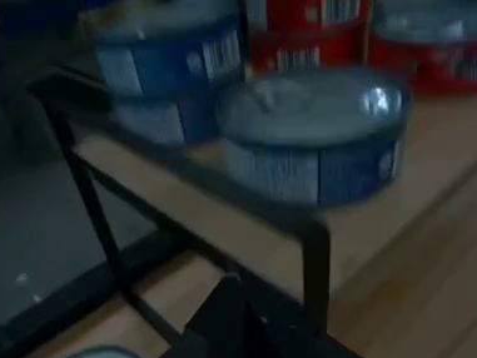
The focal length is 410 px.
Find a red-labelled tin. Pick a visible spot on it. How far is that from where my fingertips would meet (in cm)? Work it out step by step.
Where the fingertips would meet: at (246, 299), depth ≈ 11.0 cm
Red-labelled tin: at (283, 51), depth ≈ 27.3 cm
Forward = object depth - fingertip depth = 27.3 - 11.0 = 16.3 cm
Right of the fingertips ≈ 4.0 cm
Down from the fingertips ≈ -13.9 cm
Total distance = sqrt(forward^2 + right^2 + down^2) = sqrt(16.3^2 + 4.0^2 + (-13.9)^2) = 21.8 cm
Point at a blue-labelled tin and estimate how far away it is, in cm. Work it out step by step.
Location: (313, 124)
Edges: (224, 145), (402, 132)
Apparent size = sqrt((402 - 224)^2 + (145 - 132)^2) = 178 px
Real size ≈ 7.5 cm
Distance from the camera = focal length * real size / apparent size = 410 * 7.5 / 178 = 17.3 cm
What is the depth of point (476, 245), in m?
0.34
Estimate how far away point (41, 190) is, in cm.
210.2
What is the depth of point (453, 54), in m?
0.21
